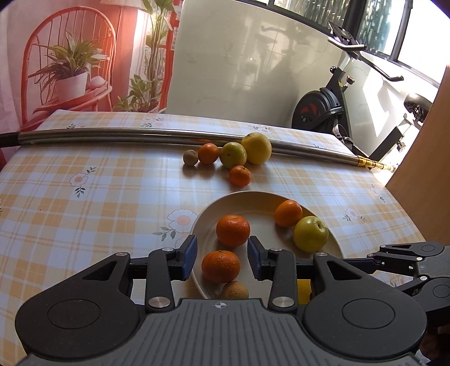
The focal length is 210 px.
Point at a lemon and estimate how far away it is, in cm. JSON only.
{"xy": [258, 147], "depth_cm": 35.6}
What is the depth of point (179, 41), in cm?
105.0
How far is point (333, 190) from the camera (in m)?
0.39
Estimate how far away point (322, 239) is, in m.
0.23
